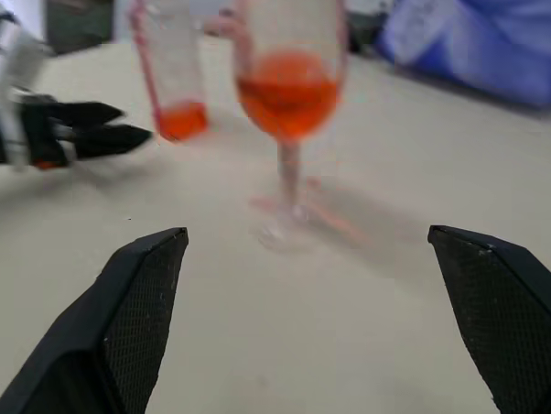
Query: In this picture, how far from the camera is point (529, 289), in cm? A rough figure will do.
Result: 7 centimeters
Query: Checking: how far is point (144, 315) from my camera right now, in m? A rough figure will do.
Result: 0.07 meters
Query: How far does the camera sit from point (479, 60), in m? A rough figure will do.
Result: 0.46 meters
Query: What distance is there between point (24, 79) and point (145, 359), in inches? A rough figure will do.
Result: 13 inches
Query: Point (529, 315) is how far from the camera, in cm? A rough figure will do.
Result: 7 centimeters
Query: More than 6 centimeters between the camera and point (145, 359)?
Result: Yes
